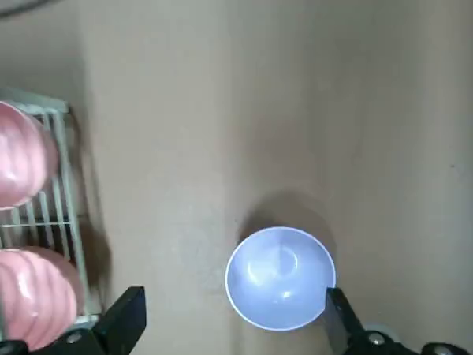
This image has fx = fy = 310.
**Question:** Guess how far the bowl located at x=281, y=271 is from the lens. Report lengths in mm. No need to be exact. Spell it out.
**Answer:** Four hundred fifteen millimetres.

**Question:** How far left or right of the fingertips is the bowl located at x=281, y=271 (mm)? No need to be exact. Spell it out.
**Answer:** Right forty-one millimetres.

